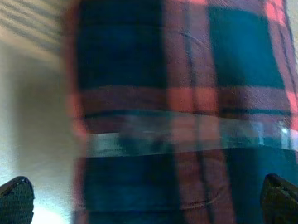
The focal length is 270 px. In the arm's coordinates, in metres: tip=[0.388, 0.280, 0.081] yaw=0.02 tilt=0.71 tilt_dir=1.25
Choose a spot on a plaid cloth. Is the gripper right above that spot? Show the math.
Plaid cloth: pixel (185, 69)
Spot straight below the gripper: (117, 179)
Offset right in the picture ~ 0.036 m
Offset up in the picture ~ 0.059 m
Picture right, in the arm's axes = (cos(yaw), sin(yaw)) = (cos(0.02), sin(0.02)) = (1.000, 0.020)
Picture up, in the arm's axes = (-sin(yaw), cos(yaw)) = (-0.020, 1.000)
Move = offset right * picture right + offset up * picture up = 0.036 * (1.000, 0.020) + 0.059 * (-0.020, 1.000) = (0.035, 0.060) m
New position = tip + move = (0.388, 0.280) + (0.035, 0.060) = (0.423, 0.340) m
Length of the move = sqrt(0.035**2 + 0.060**2) = 0.069 m
Lined up (within 0.02 m)? 0.069 >= 0.02, so no
